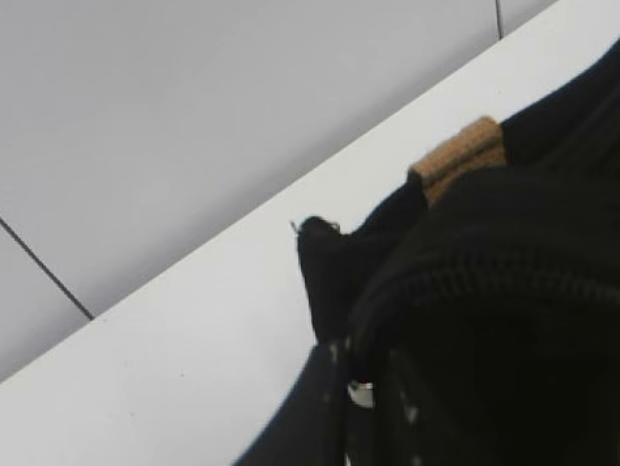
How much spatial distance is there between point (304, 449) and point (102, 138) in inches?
13.95

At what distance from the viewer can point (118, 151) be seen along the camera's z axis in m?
0.413

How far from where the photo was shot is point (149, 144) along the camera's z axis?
42.2cm

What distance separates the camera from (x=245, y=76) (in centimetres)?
43.4

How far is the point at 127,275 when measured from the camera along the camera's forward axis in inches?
18.26

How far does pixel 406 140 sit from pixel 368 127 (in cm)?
5.8

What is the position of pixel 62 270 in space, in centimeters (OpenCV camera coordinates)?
(-16.1, 2.4, 43.4)

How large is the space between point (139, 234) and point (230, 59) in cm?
13.5

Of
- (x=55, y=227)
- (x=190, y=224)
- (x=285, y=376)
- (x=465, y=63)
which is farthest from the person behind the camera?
(x=465, y=63)

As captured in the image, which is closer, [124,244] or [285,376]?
[285,376]

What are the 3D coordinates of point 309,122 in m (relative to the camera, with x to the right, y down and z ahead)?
(0.000, -0.083, 0.483)

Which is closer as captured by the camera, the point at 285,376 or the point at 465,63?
the point at 285,376

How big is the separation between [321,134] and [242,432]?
0.240 metres

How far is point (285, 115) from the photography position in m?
0.468

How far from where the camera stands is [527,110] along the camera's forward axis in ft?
0.553

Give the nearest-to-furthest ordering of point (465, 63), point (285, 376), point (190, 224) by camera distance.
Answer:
point (285, 376) → point (190, 224) → point (465, 63)

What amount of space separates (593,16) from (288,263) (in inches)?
12.74

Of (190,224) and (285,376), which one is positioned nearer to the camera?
(285,376)

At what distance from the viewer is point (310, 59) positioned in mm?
455

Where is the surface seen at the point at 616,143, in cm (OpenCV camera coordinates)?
(7.4, -2.2, 15.1)

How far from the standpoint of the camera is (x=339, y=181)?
0.460 meters

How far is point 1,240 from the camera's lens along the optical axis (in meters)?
0.402

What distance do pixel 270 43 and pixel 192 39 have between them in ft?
0.180
